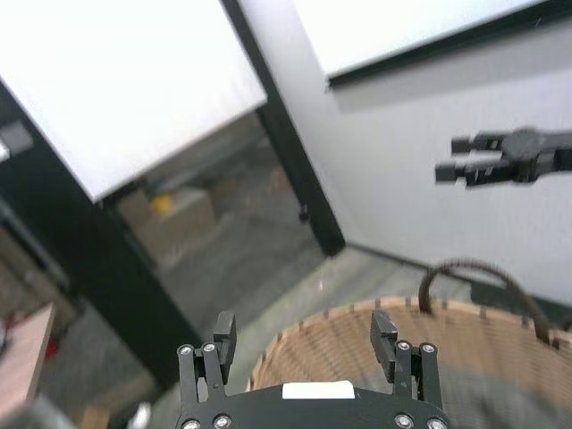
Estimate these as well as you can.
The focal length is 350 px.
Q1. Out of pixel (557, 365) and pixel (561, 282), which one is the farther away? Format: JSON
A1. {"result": "pixel (561, 282)"}

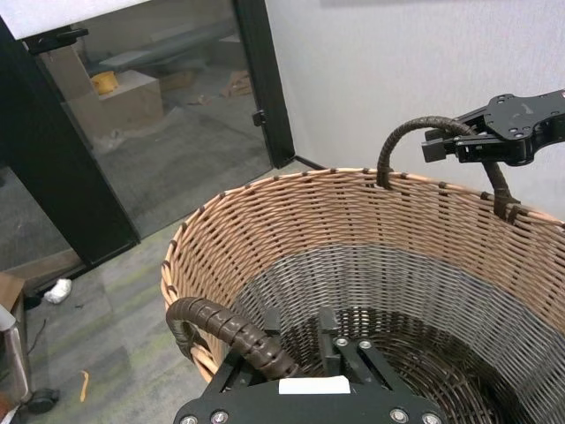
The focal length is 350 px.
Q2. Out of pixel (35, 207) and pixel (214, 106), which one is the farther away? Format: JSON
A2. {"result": "pixel (214, 106)"}

